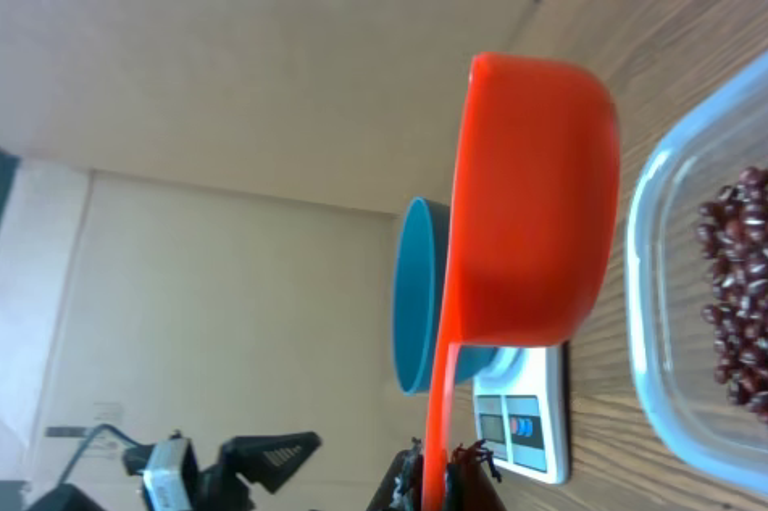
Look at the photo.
lateral correction for the orange scoop at x=539, y=142: Right.
Aim at the orange scoop at x=539, y=142 image vertical direction: Up.
the blue bowl at x=420, y=266 L/R: Left.
gripper tip distance to the white scale at x=517, y=387: 0.329 m.
the orange scoop at x=539, y=142 camera distance: 0.095 m.
